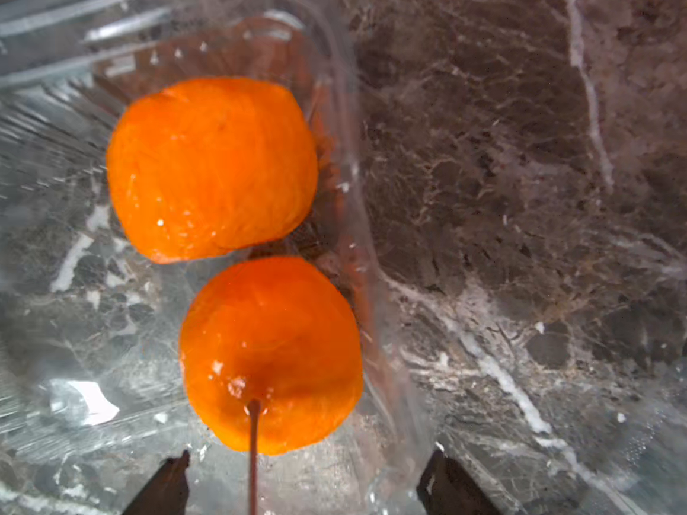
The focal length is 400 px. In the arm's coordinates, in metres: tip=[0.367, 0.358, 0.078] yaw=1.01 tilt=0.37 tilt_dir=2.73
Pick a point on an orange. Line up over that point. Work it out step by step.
Orange: pixel (269, 330)
Going straight down, the gripper lands at: (311, 432)
Error right in the picture: about -0.012 m
Error up in the picture: about 0.029 m
Picture right, in the arm's axes = (cos(yaw), sin(yaw)) = (cos(1.01), sin(1.01)) = (0.532, 0.847)
Picture up, in the arm's axes = (-sin(yaw), cos(yaw)) = (-0.847, 0.532)
Move = error right * picture right + error up * picture up = -0.012 * (0.532, 0.847) + 0.029 * (-0.847, 0.532) = (-0.031, 0.005) m
Goal = tip + move = (0.367, 0.358) + (-0.031, 0.005) = (0.336, 0.363) m
Distance to move = sqrt((-0.031)^2 + 0.005^2) = 0.031 m
Lined up before the move (within 0.02 m)? 0.031 >= 0.02, so no
